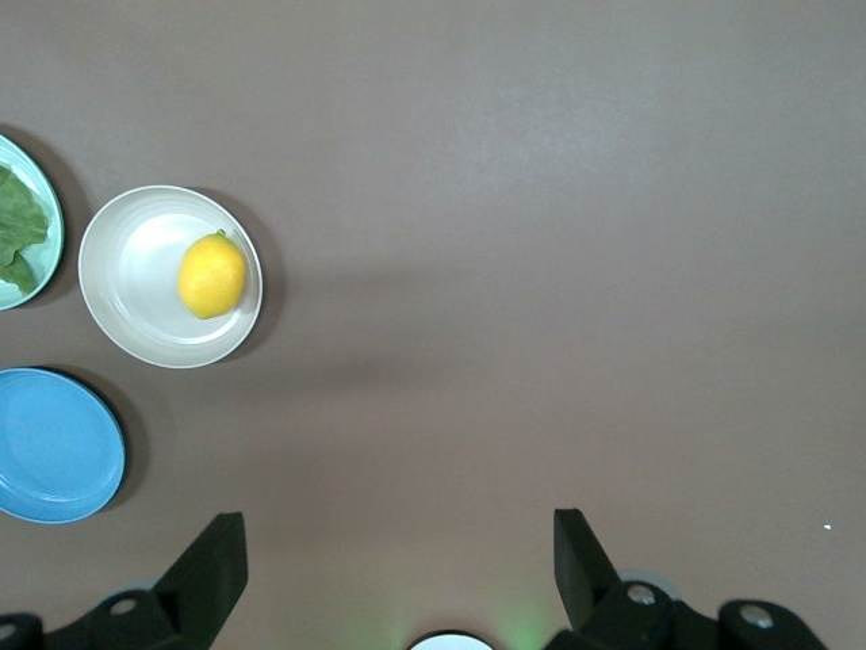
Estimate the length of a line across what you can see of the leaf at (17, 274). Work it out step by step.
True size ≈ 3.8 cm
Opposite edges: (7, 264), (33, 290)
Size in the image = √((33 − 7)² + (290 − 264)²) = 37 px
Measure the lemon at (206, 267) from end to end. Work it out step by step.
True size ≈ 7.5 cm
Opposite edges: (194, 243), (228, 310)
Size in the image = √((228 − 194)² + (310 − 243)²) = 75 px
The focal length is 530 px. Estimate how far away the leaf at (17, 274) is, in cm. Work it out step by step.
Distance from the camera = focal length × true size / size in the image = 530 × 3.8 / 37 = 54.4 cm
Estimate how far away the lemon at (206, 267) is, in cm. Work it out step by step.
Distance from the camera = focal length × true size / size in the image = 530 × 7.5 / 75 = 53.0 cm
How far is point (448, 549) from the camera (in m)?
0.656
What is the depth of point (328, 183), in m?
0.558
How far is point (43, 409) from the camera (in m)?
0.613
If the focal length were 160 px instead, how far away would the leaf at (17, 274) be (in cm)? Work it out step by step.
Distance from the camera = focal length × true size / size in the image = 160 × 3.8 / 37 = 16.4 cm
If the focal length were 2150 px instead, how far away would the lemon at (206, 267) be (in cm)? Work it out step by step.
Distance from the camera = focal length × true size / size in the image = 2150 × 7.5 / 75 = 215.0 cm
